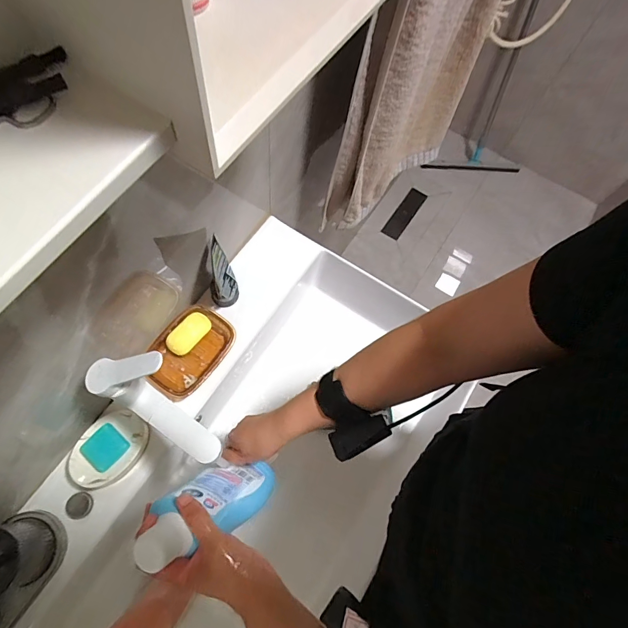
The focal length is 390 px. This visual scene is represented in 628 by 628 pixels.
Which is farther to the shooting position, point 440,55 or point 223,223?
point 223,223

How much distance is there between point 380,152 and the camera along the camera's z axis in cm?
73.2

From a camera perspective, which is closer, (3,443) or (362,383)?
(362,383)

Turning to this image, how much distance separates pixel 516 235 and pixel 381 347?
1.788m

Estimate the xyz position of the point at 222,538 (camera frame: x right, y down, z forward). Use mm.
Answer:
(-96, 238, 388)

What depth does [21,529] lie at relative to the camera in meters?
0.467

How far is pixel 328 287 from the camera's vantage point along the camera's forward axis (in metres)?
0.784

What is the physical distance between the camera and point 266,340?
78.0 cm

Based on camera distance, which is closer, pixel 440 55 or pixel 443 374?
pixel 443 374

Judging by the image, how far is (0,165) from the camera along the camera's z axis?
207 mm

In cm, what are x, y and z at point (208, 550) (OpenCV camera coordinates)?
(-10.8, 24.4, 37.7)

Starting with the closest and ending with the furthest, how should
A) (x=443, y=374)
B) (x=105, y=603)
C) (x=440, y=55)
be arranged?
(x=443, y=374) < (x=105, y=603) < (x=440, y=55)

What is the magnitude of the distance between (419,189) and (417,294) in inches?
19.75

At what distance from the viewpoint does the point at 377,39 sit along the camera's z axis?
527mm

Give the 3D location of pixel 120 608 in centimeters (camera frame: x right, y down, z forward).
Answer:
(-29.7, 45.2, 54.7)

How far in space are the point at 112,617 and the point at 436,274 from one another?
5.698 ft

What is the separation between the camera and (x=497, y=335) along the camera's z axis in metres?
0.373

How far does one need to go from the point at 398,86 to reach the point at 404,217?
131.0 centimetres

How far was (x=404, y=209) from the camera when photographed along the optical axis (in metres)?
1.883

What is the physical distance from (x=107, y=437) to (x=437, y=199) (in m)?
1.795

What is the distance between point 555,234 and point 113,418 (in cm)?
203.0

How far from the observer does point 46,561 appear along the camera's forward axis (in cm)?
49.3

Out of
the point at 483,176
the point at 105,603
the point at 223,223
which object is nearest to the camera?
the point at 105,603
